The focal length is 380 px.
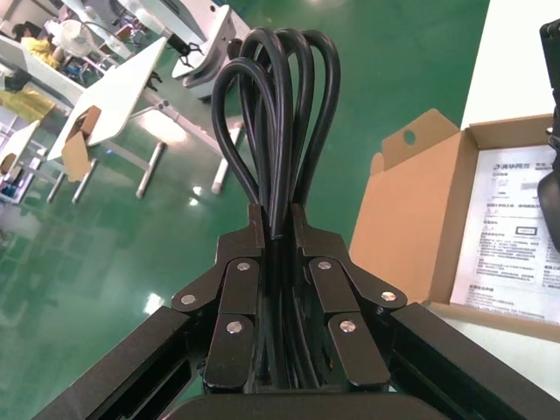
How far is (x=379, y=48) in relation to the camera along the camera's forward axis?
6.879 feet

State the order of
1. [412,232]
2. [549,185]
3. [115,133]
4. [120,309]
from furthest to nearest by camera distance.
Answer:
[120,309], [115,133], [412,232], [549,185]

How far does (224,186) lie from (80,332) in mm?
1502

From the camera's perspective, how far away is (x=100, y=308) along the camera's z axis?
2.584m

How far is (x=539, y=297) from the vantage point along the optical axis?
16.77 inches

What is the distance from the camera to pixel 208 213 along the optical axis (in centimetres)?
235.8

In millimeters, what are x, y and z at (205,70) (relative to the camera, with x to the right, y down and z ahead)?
(-539, -998, 2697)

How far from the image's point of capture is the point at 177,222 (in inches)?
98.12

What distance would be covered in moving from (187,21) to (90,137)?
1.152 m

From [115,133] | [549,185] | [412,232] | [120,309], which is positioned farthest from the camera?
[120,309]

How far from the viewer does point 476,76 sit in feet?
1.977

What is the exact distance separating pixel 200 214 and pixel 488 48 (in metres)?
1.984

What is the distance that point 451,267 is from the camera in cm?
48.9

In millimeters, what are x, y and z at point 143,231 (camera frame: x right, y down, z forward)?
(-987, 155, 2686)

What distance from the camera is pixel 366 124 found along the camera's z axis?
1922 millimetres

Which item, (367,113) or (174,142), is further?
(174,142)

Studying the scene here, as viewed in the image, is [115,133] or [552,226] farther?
[115,133]

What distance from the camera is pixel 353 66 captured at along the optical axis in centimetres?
215.6

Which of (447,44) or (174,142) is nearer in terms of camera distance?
(447,44)

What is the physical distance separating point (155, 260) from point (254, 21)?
2036 millimetres

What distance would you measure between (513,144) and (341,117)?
1573 mm

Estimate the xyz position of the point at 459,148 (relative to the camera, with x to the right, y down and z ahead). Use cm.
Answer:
(23.4, -8.1, 51.6)

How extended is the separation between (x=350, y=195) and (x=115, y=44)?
190.8 centimetres
